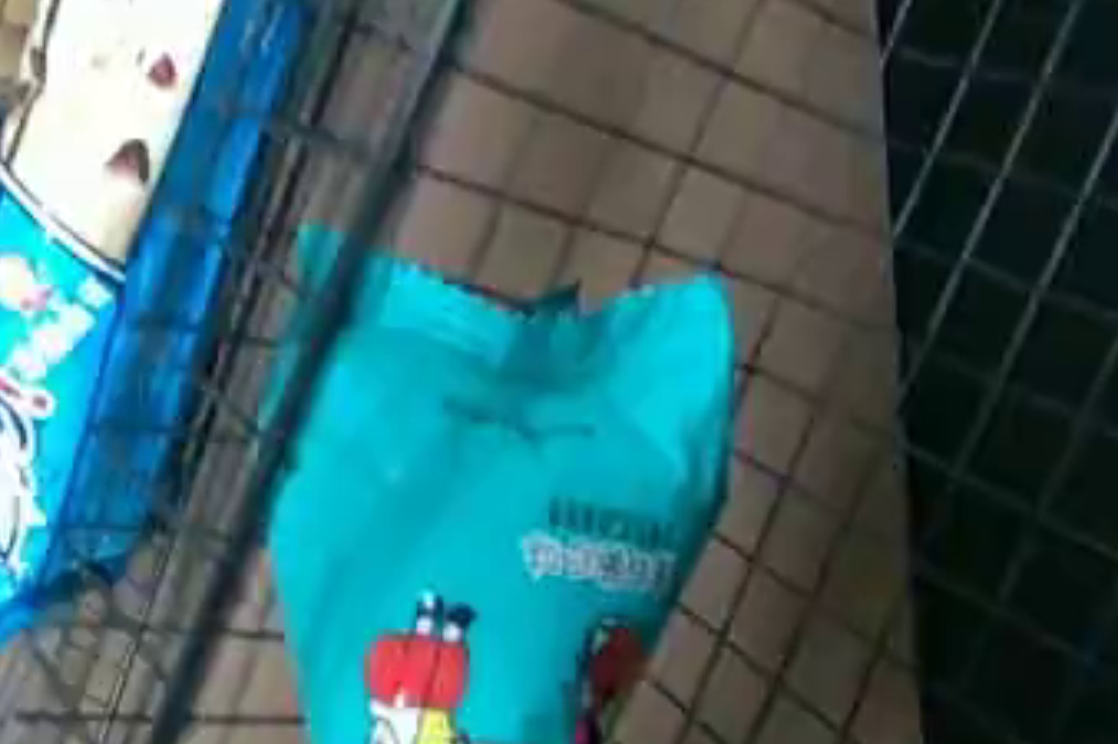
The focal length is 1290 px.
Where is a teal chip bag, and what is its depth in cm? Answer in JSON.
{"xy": [497, 504], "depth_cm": 12.4}
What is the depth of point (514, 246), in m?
0.582
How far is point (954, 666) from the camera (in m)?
0.829
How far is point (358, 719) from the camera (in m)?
0.119
